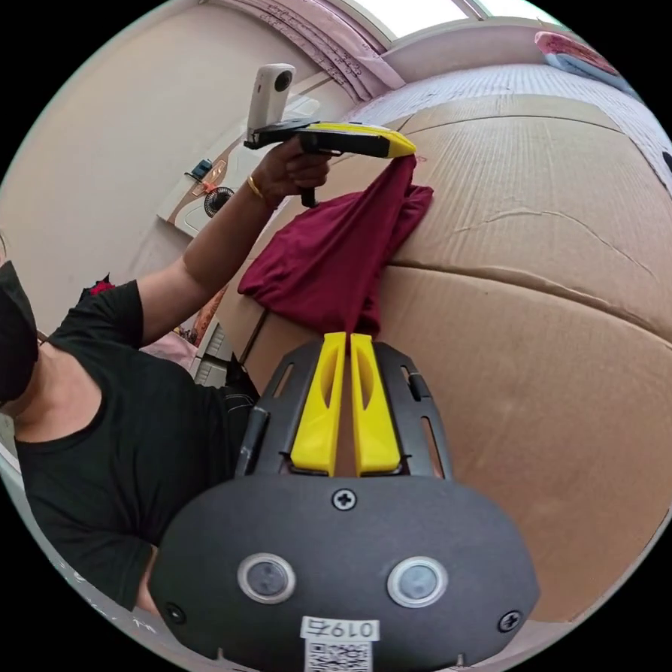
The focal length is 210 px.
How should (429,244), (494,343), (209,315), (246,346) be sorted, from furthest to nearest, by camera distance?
(209,315)
(246,346)
(429,244)
(494,343)

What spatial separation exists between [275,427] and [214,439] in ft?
1.393

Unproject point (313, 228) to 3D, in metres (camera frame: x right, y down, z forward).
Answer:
(-0.056, -0.262, 0.478)

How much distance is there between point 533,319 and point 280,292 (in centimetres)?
42.6

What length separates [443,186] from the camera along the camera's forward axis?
0.272 metres

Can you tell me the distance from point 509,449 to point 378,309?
0.201 metres

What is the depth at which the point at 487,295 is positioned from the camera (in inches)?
6.92

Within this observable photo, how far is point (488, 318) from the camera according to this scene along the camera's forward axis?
16.8 centimetres

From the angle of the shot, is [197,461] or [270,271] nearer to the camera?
[197,461]

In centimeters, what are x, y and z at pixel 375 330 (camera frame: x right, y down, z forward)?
(4.6, -0.7, 24.4)

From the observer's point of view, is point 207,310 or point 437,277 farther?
point 207,310

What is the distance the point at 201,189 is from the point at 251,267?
4.038ft

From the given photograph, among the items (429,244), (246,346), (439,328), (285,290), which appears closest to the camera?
(439,328)

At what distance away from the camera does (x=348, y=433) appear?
225mm

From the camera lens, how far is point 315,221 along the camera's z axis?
0.498 m

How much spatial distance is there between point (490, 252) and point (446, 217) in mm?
94

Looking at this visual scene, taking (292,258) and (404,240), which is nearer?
(404,240)

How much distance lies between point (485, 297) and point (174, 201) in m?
1.874

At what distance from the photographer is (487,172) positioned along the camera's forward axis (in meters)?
0.222

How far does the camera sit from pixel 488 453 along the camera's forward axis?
0.127 m

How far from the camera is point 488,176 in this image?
0.219 meters

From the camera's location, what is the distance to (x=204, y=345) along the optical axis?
1.175m

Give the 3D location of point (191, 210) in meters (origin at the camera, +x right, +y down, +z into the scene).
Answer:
(-1.064, -0.905, 1.165)
